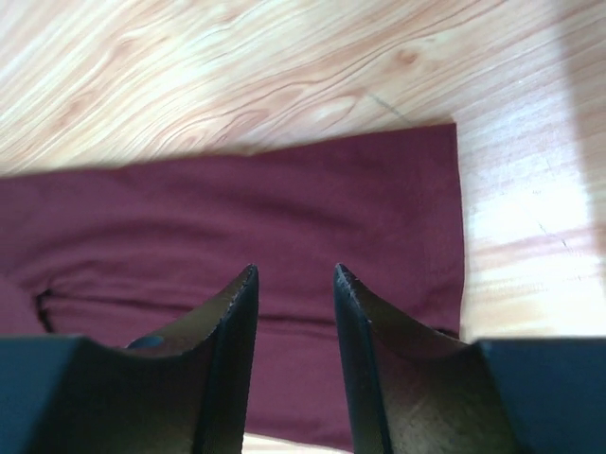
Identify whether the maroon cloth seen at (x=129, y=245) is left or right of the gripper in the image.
Left.
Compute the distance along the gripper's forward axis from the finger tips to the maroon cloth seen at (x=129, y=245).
3.6 inches.
